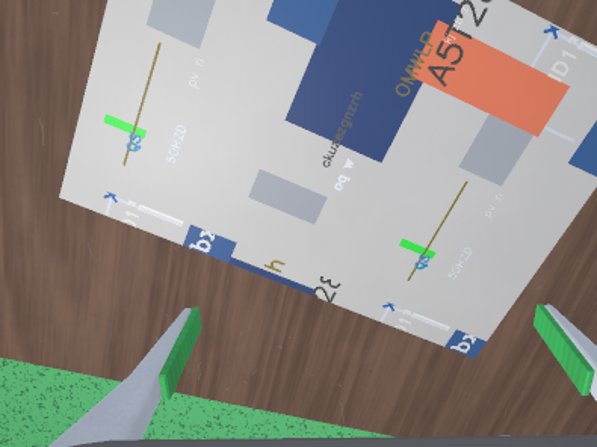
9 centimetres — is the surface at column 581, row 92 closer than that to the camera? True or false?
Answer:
False
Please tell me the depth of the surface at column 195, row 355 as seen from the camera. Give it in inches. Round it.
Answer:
Looks like 13 inches.
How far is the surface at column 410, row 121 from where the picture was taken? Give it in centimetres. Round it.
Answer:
Depth: 24 centimetres.
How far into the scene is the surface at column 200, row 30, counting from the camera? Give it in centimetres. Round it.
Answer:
Somewhere near 23 centimetres.
